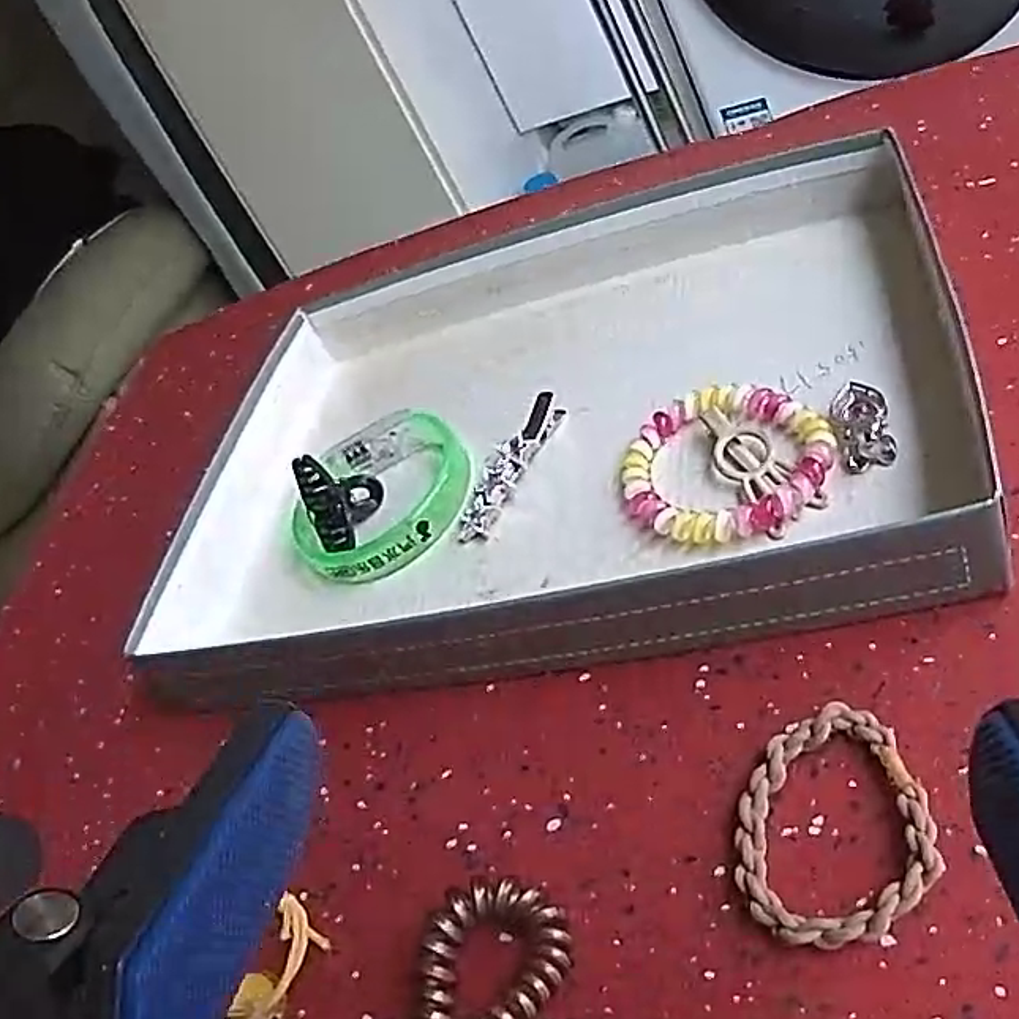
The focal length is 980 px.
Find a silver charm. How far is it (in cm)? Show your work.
Pixel: (504, 468)
Edges: (460, 539), (553, 397)
Apparent size = sqrt((553 - 460)^2 + (539 - 397)^2) = 170 px
Physical size ≈ 6.2 cm
Depth = focal length * physical size / apparent size = 980 * 6.2 / 170 = 35.7 cm
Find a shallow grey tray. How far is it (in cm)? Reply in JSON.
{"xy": [793, 267], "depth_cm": 38.2}
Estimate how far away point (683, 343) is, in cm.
37.1
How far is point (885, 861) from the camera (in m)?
0.205
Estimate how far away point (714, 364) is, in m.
0.354
